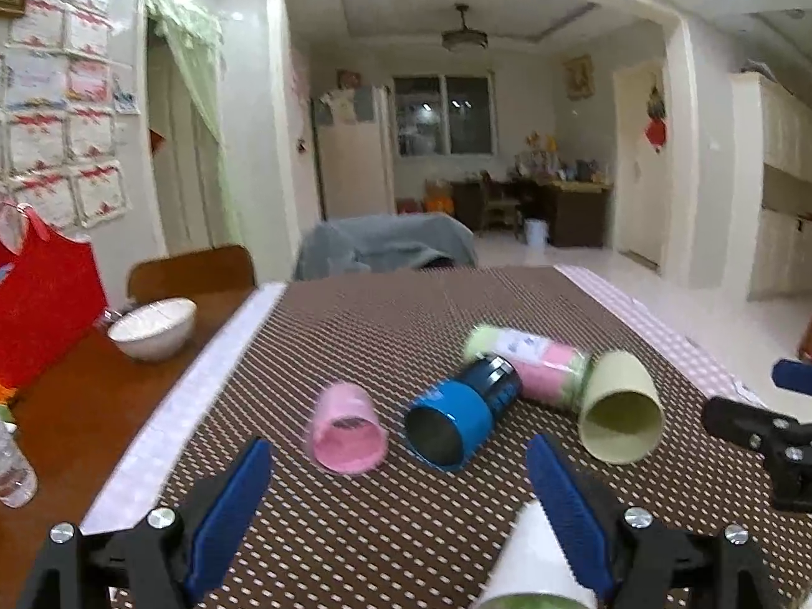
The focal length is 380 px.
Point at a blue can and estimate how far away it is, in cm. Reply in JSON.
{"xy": [450, 419], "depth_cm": 29.0}
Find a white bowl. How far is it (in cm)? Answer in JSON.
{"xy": [139, 340], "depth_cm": 50.9}
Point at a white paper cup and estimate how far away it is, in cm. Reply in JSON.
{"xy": [534, 608], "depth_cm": 18.8}
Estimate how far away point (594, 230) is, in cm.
363.5
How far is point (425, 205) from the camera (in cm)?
473.8
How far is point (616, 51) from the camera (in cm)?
261.9
